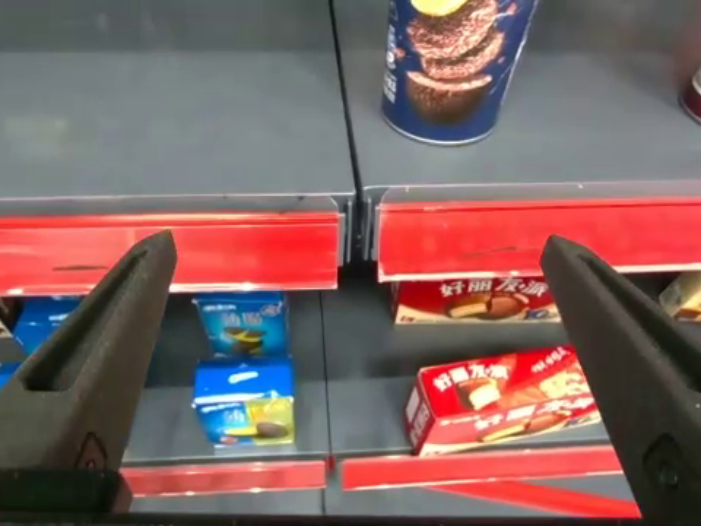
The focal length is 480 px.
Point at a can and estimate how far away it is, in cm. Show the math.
Location: (454, 43)
Edges: (386, 72), (511, 72)
Size in the image = 511 - 386 = 125 px
Physical size ~ 6.1 cm
Depth = focal length * physical size / size in the image = 480 * 6.1 / 125 = 23.4 cm
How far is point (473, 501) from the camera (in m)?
0.602
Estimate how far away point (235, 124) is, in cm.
26.9
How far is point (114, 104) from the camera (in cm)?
27.8
